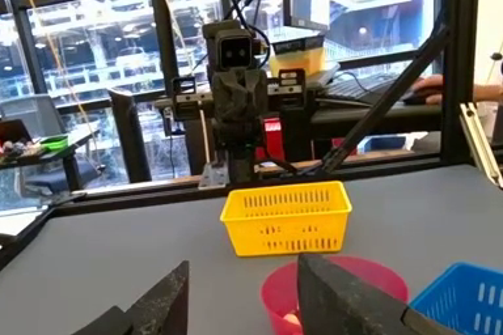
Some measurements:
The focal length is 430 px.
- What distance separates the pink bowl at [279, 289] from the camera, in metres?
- 0.404 m
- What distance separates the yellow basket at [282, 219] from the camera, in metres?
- 0.504 m
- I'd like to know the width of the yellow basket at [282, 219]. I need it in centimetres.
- 14.4 cm
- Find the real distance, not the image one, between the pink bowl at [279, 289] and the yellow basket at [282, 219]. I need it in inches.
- 4.7 in
